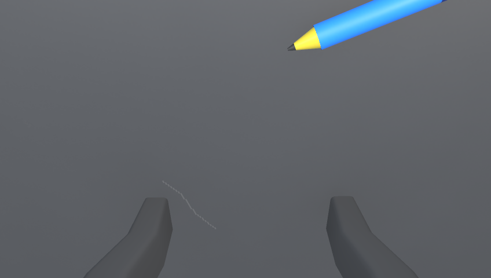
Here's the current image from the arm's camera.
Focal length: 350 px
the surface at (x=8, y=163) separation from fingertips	10.4 centimeters
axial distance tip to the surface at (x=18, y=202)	0.9 centimeters
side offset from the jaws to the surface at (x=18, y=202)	10.4 centimeters to the left
